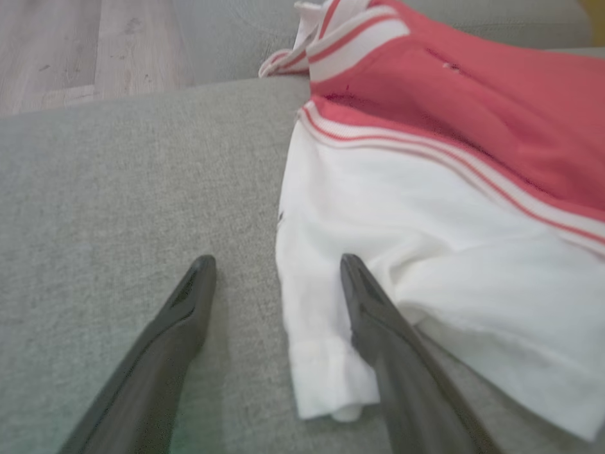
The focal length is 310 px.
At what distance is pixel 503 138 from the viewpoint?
0.135 m

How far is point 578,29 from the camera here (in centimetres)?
47.5

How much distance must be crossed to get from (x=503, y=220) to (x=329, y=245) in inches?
2.53

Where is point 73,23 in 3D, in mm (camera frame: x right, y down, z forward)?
(-800, -717, 1035)

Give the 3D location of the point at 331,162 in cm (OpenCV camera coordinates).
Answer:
(1.2, -2.8, 14.0)

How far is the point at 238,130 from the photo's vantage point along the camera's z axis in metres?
0.151

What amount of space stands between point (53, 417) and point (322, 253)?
9.1cm

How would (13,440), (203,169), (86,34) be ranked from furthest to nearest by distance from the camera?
(86,34)
(203,169)
(13,440)

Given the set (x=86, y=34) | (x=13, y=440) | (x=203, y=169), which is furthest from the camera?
(x=86, y=34)

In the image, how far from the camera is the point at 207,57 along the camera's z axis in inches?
16.50

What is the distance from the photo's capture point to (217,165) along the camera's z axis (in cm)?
13.4

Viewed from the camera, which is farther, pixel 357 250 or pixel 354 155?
pixel 354 155

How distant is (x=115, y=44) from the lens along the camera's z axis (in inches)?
37.80

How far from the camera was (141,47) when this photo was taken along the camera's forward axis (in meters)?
0.964

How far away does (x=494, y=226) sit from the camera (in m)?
0.117

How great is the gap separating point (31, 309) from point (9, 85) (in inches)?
42.74

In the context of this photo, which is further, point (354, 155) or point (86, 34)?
point (86, 34)

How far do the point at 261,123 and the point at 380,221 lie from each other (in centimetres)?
7.9

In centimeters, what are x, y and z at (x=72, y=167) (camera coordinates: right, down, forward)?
(-9.8, -2.6, 12.7)

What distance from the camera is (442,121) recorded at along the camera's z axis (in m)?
0.143

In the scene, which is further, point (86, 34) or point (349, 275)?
point (86, 34)

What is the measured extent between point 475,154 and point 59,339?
165mm

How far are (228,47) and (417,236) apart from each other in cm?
36.2
